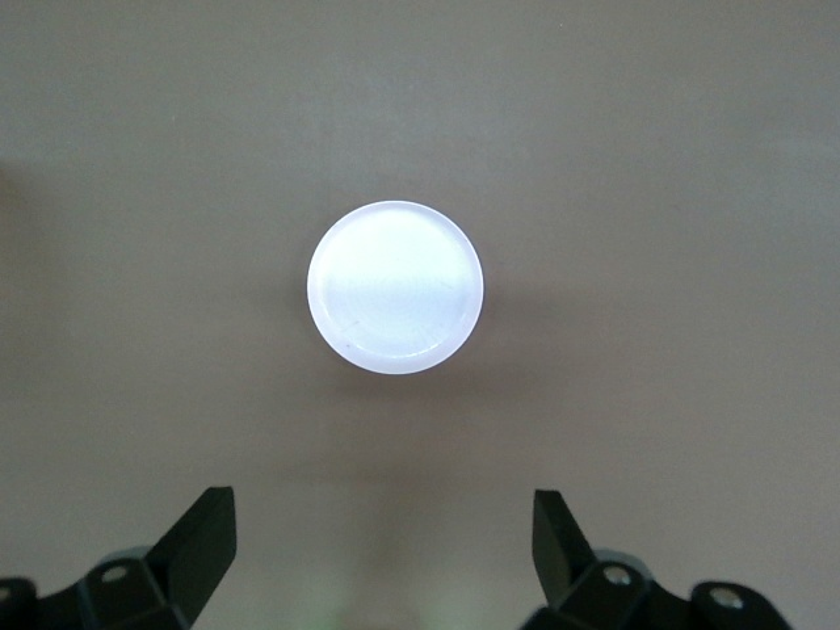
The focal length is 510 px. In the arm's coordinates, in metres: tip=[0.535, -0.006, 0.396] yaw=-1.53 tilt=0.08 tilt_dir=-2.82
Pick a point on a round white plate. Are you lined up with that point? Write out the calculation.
Round white plate: pixel (395, 285)
Spot straight below the gripper: (401, 303)
Offset right in the image ≈ -0.006 m
Offset up in the image ≈ 0.019 m
Image right, in the arm's axes = (cos(yaw), sin(yaw)) = (cos(-1.53), sin(-1.53)) = (0.041, -0.999)
Image up, in the arm's axes = (-sin(yaw), cos(yaw)) = (0.999, 0.041)
Move = offset right * image right + offset up * image up = -0.006 * (0.041, -0.999) + 0.019 * (0.999, 0.041) = (0.019, 0.007) m
New position = tip + move = (0.535, -0.006) + (0.019, 0.007) = (0.554, 0.001) m
Length of the move = sqrt(0.019^2 + 0.007^2) = 0.02025 m
Lined up (within 0.02 m)? 0.02025 >= 0.02, so no
